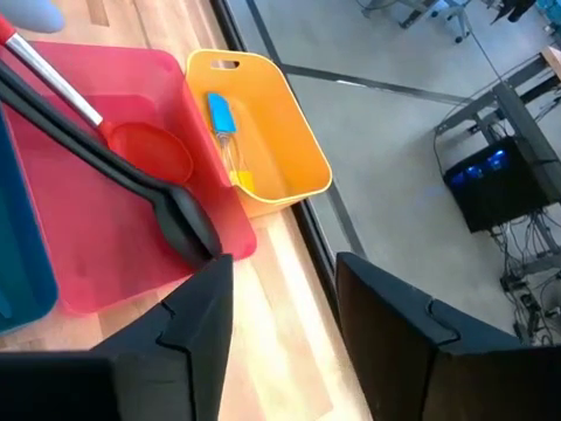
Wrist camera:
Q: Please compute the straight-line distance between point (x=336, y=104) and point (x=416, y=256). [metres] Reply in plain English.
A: Approximately 1.03 meters.
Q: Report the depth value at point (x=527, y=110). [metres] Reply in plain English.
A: 2.58 meters, roughly.
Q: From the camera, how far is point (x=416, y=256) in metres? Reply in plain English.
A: It's 2.21 meters away.
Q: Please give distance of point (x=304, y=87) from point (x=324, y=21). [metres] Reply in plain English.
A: It comes to 0.82 meters.
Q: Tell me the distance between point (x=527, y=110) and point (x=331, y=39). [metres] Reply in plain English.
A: Roughly 1.38 meters.
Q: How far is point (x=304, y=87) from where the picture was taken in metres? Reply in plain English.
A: 2.28 meters or so.
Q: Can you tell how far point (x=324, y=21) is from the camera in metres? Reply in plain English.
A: Around 2.76 meters.
